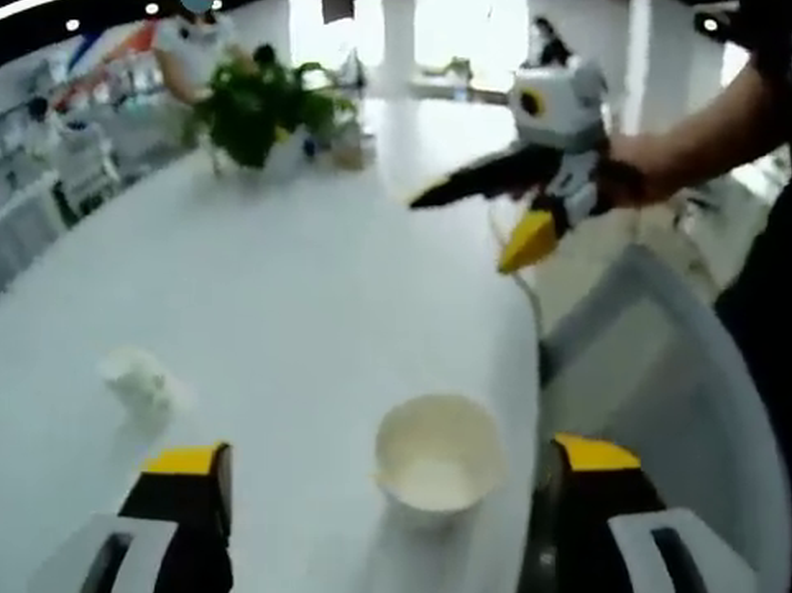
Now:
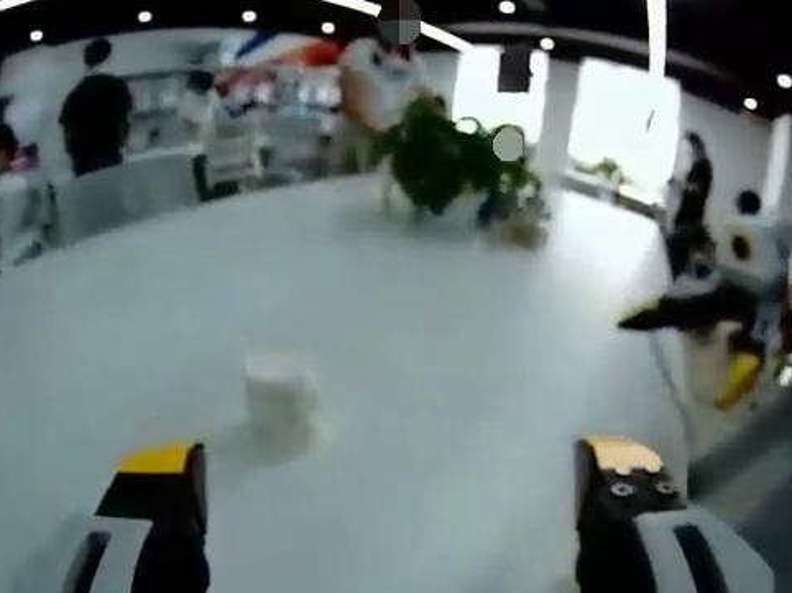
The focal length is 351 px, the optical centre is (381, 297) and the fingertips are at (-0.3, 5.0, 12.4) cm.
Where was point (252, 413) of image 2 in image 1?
[129, 407]
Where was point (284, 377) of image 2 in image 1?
[126, 371]
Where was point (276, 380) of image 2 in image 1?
[124, 375]
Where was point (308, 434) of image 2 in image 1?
[166, 408]
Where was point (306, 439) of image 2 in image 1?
[167, 413]
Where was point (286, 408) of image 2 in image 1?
[141, 394]
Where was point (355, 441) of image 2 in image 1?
[216, 400]
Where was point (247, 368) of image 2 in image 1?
[104, 374]
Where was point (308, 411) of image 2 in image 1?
[154, 391]
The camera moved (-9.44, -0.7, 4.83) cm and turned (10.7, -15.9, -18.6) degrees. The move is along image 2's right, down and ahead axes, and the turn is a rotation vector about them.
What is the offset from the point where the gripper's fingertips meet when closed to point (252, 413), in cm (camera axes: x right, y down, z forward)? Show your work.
Match in image 1: (129, 407)
Lens distortion: too large to triangulate
Depth by eye ≈ 25.7 cm
Right of the camera ≈ -10.4 cm
Down from the camera ≈ 9.3 cm
Offset = (right, down, depth) - fingertips = (-10.4, 9.3, 25.7) - (-0.3, 5.0, 12.4) = (-10.1, 4.3, 13.3) cm
If I closed now, would that point be between the fingertips? no
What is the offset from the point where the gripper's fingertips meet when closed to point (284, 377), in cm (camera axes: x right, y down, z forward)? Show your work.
Match in image 1: (126, 371)
Lens distortion: too large to triangulate
Depth by eye ≈ 23.3 cm
Right of the camera ≈ -6.7 cm
Down from the camera ≈ 5.6 cm
Offset = (right, down, depth) - fingertips = (-6.7, 5.6, 23.3) - (-0.3, 5.0, 12.4) = (-6.4, 0.6, 10.9) cm
If I closed now, would that point be between the fingertips? no
